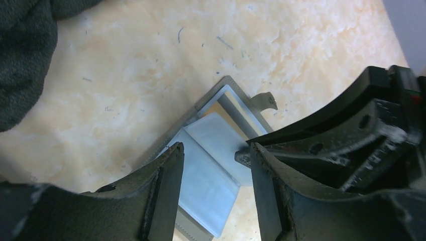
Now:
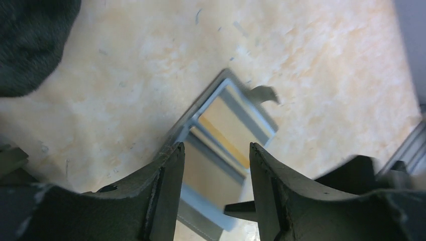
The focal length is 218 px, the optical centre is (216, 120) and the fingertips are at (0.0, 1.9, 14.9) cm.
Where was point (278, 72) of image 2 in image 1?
[267, 80]
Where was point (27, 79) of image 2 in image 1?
[7, 114]
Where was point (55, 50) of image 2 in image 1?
[33, 84]
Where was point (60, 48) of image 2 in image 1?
[38, 82]
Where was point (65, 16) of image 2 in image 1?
[40, 51]
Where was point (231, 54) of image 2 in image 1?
[217, 68]
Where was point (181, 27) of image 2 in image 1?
[163, 47]
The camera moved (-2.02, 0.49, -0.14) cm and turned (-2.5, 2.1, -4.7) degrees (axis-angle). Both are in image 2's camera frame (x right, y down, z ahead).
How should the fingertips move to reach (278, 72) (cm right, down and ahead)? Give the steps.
Same point in image 1: (267, 80)
Lens distortion: small
Corrected for the turn = (267, 80) rotated by (2.5, -2.1, 4.7) degrees = (263, 74)
Parallax in x = 263 - 278 = -15 px
Pixels from centre = 263 - 216 = 47 px
Depth = (focal length * move right - pixels from centre * move ahead) / parallax = (218 * (-2.02) - 47 * (-0.14)) / (-15) = (-440.36 - (-6.58)) / (-15) = -433.78 / (-15) = 28.9 cm
Right of the camera: about 8.3 cm
Down from the camera: about -6.5 cm
Offset = (right, down, depth) - fingertips = (8.3, -6.5, 28.9) - (0.0, 1.9, 14.9) = (8.3, -8.4, 14.0) cm
Between the fingers? no
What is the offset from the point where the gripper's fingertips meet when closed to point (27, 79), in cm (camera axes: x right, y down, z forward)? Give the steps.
Same point in image 1: (7, 114)
Lens distortion: small
Corrected for the turn = (7, 114) rotated by (2.5, -2.1, 4.7) degrees = (-8, 86)
Parallax in x = -8 - 27 = -35 px
Pixels from centre = -8 - 216 = -224 px
Depth = (focal length * move right - pixels from centre * move ahead) / parallax = (218 * (-2.02) - (-224) * (-0.14)) / (-35) = (-440.36 - 31.36) / (-35) = -471.72 / (-35) = 13.5 cm
Right of the camera: about -11.9 cm
Down from the camera: about -2.6 cm
Offset = (right, down, depth) - fingertips = (-11.9, -2.6, 13.5) - (0.0, 1.9, 14.9) = (-11.9, -4.5, -1.4) cm
Between the fingers? no
